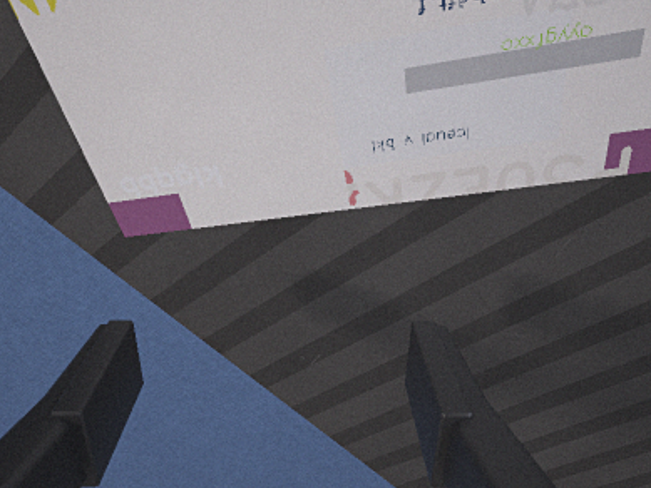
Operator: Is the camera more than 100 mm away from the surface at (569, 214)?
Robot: yep
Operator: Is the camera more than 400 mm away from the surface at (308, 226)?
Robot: nope
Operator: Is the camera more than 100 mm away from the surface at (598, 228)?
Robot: yep
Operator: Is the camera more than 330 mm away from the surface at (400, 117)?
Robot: nope
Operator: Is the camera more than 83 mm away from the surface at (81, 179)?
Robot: yep
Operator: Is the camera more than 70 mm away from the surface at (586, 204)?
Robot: yep
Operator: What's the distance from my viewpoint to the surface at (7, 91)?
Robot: 154 mm
